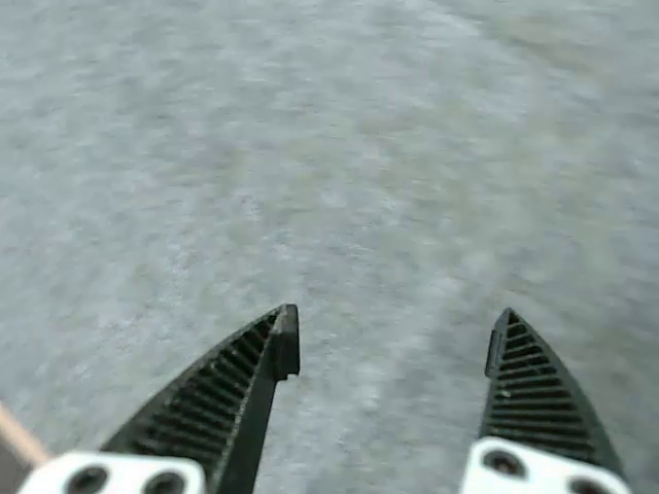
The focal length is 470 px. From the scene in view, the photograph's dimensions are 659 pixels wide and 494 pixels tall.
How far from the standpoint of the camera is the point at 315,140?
24.3 centimetres

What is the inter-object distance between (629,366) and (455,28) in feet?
0.59

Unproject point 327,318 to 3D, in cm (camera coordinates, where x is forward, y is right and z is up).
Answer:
(22.8, 0.4, -3.7)

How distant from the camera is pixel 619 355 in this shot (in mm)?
205

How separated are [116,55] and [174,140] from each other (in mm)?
66

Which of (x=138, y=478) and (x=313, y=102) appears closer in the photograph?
(x=138, y=478)

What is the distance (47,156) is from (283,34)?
5.93 inches

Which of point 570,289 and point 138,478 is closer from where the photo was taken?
point 138,478

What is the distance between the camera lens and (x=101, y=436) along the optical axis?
0.24m

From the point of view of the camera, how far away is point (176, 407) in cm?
9.1

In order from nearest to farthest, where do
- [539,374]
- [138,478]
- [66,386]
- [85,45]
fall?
[138,478] → [539,374] → [66,386] → [85,45]

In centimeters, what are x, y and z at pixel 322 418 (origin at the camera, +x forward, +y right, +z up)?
(22.1, 0.2, -8.3)

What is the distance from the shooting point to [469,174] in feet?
0.74

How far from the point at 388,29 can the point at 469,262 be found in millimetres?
128

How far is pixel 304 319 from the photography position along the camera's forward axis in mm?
230

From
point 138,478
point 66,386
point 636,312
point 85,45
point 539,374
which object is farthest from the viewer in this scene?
point 85,45

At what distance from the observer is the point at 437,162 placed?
23.0 centimetres

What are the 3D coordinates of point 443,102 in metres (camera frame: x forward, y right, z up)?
(0.234, 0.062, 0.070)

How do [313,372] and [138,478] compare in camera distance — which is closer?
[138,478]

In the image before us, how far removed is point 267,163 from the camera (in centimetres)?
24.5

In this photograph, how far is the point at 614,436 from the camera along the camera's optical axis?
201 mm

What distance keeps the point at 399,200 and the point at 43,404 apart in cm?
21.3

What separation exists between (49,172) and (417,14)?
219mm
